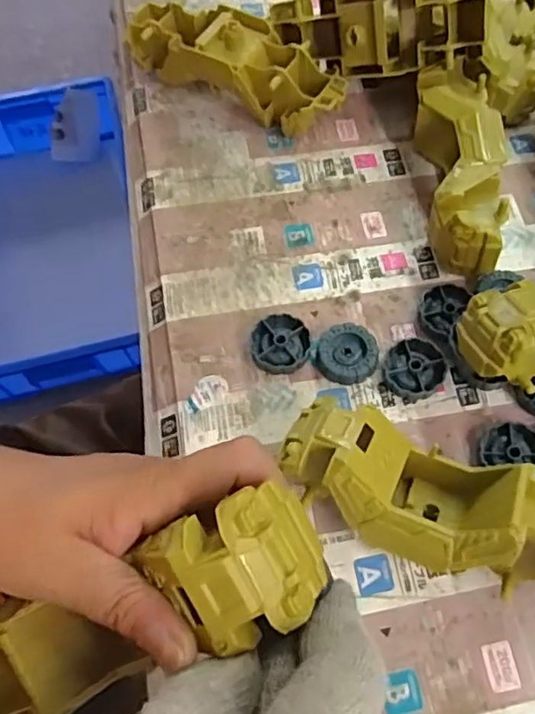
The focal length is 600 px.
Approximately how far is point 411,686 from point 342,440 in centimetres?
13.5

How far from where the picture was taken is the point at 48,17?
5.740 feet

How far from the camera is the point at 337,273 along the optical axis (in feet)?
1.377

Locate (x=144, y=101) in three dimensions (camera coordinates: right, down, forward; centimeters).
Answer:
(-9.7, -20.7, 50.7)

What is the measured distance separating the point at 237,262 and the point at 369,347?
115mm

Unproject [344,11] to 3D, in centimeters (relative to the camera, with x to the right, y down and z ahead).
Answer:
(5.9, -25.1, 44.2)

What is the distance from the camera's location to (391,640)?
1.045ft

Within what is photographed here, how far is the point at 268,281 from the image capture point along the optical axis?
0.420 meters

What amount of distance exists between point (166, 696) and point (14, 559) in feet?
0.260

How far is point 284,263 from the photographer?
426mm

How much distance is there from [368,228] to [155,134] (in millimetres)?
191

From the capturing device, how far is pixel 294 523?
0.232 meters

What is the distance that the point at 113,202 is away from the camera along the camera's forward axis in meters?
1.335

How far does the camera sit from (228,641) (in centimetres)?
22.2

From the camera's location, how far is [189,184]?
46.2 centimetres

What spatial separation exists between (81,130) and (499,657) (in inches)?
52.99

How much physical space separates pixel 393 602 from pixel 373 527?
5.2cm

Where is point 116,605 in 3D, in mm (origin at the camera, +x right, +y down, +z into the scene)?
(-56, 95, 233)
